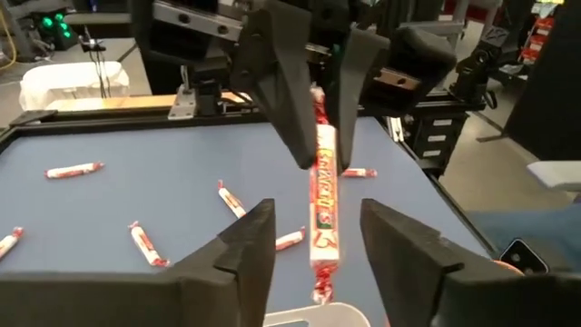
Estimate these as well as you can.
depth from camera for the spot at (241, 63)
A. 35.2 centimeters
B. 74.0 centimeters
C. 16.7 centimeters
C.
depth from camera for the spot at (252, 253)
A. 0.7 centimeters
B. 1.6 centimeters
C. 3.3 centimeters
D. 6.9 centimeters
D.
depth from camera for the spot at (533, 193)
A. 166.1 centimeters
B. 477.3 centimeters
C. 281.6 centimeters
A.
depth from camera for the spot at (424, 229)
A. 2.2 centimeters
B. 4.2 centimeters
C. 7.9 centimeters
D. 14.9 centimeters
C.
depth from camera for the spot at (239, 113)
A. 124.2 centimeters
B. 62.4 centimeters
B.
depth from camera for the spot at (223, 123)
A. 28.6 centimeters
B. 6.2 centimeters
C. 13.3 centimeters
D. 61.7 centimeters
D.
